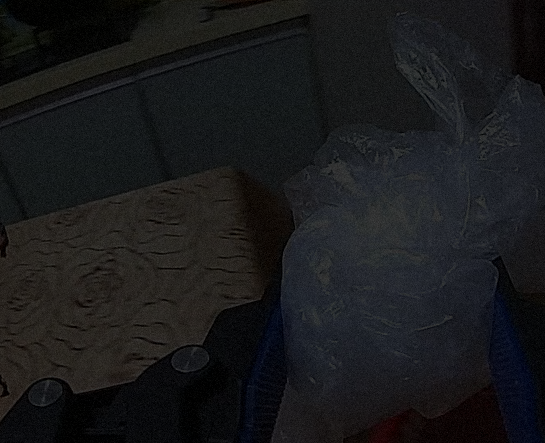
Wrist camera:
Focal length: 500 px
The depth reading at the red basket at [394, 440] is 0.289 meters.
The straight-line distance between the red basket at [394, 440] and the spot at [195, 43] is 0.882 meters.
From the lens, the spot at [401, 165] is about 0.109 meters away.
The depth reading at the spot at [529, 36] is 1.800 meters.
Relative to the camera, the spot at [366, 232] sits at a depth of 0.101 meters.
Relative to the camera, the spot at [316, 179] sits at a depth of 0.116 meters.
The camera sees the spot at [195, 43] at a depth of 0.978 meters.
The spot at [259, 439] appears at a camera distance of 0.077 meters.
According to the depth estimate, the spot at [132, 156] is 1.064 meters from the camera.
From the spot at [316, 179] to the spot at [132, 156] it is 1.008 meters.
